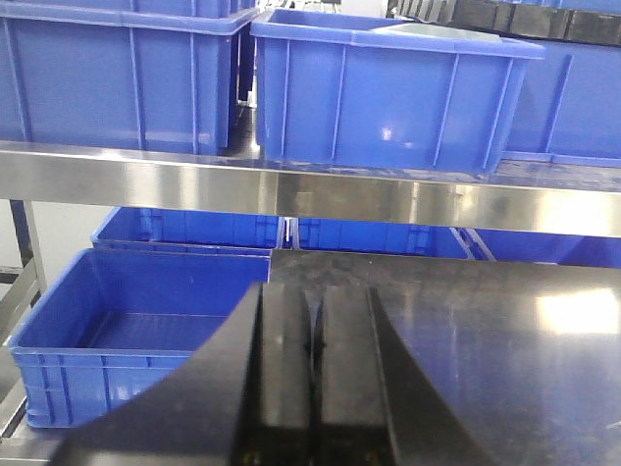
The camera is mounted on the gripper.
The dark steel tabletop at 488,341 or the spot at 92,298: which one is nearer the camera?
The dark steel tabletop at 488,341.
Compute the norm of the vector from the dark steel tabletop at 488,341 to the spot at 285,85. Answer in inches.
14.3 in.
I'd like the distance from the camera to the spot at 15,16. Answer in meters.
0.503 m.
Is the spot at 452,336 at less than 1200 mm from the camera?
Yes.
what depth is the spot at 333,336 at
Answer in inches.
3.8 in.
